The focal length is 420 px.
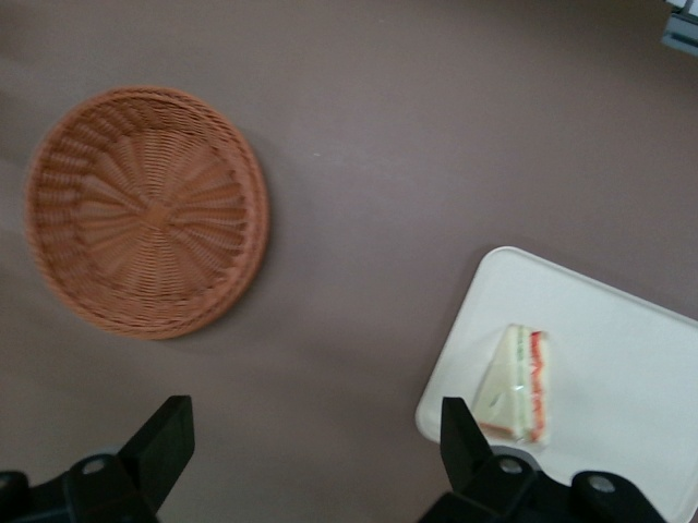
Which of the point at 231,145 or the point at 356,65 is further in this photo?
the point at 356,65

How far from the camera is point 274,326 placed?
544 millimetres

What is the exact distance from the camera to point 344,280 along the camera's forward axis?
53.8 cm

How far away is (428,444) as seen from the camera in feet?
1.80

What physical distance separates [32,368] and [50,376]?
0.03 meters

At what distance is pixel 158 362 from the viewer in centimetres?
55.3

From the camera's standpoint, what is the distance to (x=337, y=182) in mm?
530

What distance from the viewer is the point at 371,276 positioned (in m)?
0.54

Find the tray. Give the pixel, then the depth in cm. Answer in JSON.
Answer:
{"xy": [622, 361], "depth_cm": 53.1}

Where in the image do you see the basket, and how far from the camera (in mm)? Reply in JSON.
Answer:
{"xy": [147, 213], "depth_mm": 529}

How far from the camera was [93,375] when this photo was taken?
55.8 cm

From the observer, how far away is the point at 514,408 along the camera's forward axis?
0.51m

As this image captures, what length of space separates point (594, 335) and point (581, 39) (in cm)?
36.3

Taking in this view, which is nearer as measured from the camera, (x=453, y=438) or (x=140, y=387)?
(x=453, y=438)

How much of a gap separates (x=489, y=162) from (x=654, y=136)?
0.20 m

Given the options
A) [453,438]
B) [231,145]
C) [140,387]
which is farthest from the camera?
[140,387]

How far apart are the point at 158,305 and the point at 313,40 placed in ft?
1.25

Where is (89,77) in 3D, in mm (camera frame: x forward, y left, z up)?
(533, 332, 240)

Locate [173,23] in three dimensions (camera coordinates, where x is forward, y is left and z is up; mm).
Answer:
(525, 223, 305)

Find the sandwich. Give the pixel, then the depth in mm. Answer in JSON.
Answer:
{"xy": [518, 384], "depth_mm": 514}
